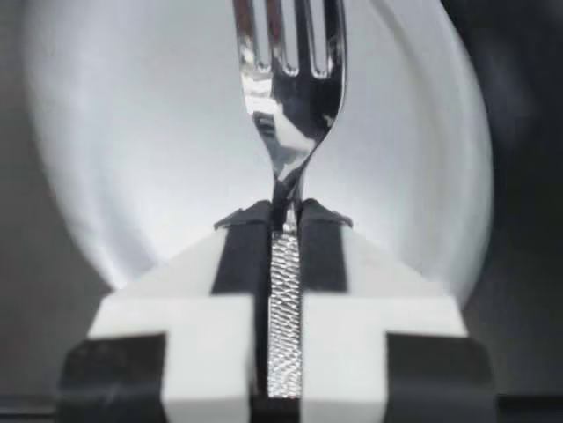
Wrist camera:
Roughly how far is the plate at pixel (133, 132) from the surface at (214, 163) in the actual scene in cm? 5.9 cm
Is the distance from the camera to the surface at (171, 157) smaller than the distance from the camera to the surface at (362, 112)? Answer yes or no. no
Range to the plate at pixel (133, 132) in cm? 33.2 cm
I want to know how far the surface at (175, 20) is from the camera. (in cm) 30.5 cm
Measured from the camera, is the surface at (214, 163) farther than the surface at (556, 284)? Answer yes or no. yes
How distant is the surface at (362, 112) from the surface at (120, 196) in cm? 15.9 cm
